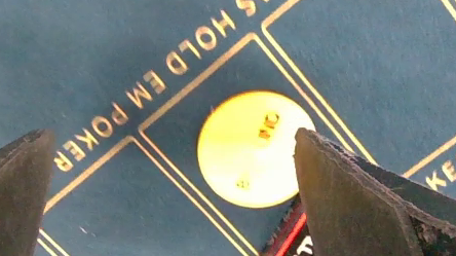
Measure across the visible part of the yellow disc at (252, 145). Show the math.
Real span ≈ 4.9 cm
Endpoints: (237, 205), (267, 91)
Apparent span = √((267 - 237)² + (205 - 91)²) = 118 px
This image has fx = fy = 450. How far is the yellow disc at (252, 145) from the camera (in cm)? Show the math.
Distance = focal length × real span / apparent span = 450 × 4.9 / 118 = 18.7 cm
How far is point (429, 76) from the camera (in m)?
0.175
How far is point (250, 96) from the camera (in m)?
0.174
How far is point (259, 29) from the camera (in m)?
0.170
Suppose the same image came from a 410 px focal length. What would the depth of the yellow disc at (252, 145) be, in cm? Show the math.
Distance = focal length × real span / apparent span = 410 × 4.9 / 118 = 17.0 cm
